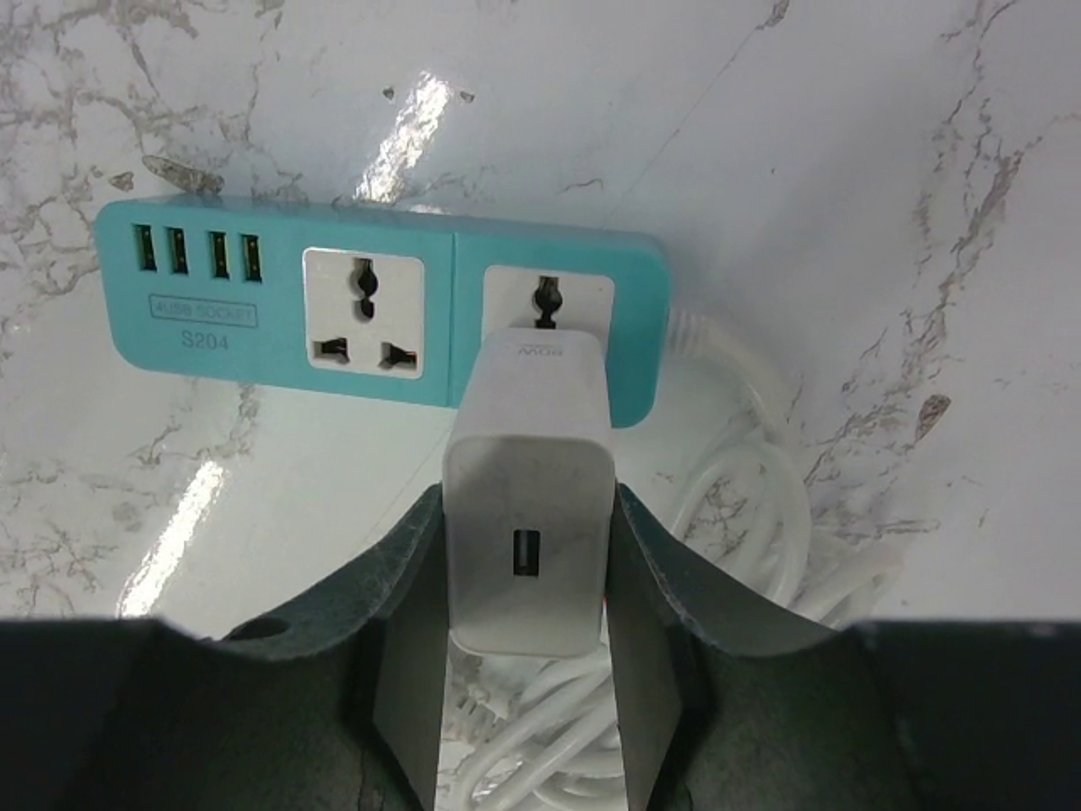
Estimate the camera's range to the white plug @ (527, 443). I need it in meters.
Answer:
~0.118 m
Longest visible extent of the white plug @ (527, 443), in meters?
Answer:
~0.077 m
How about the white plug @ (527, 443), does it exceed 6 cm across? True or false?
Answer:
false
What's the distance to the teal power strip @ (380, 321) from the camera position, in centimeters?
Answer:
~17.9 cm
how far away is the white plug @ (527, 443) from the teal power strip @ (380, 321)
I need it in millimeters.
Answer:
~79 mm
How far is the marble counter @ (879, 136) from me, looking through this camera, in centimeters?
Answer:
~17.3 cm
